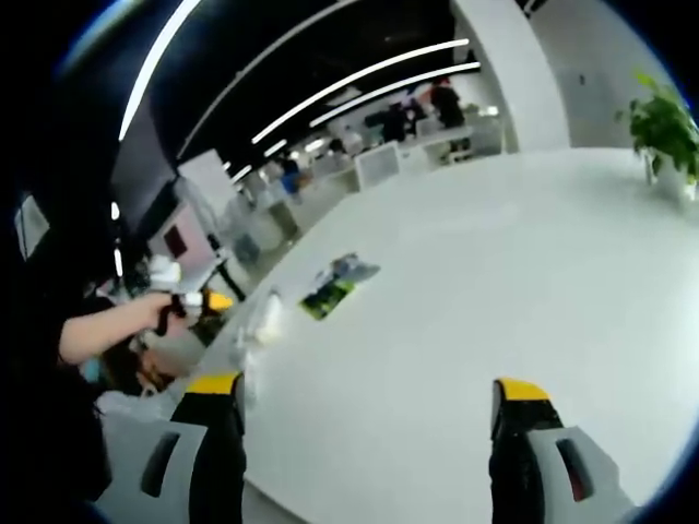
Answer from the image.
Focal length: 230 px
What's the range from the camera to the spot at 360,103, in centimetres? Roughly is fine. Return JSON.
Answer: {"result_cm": 371}
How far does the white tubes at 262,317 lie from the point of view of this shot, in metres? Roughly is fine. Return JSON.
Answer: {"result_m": 0.44}
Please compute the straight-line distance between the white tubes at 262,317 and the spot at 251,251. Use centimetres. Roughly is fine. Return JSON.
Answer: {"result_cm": 393}
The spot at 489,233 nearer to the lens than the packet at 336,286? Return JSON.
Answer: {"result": true}
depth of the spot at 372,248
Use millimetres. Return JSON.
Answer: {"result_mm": 554}
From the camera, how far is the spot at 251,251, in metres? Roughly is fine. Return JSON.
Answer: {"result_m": 3.88}
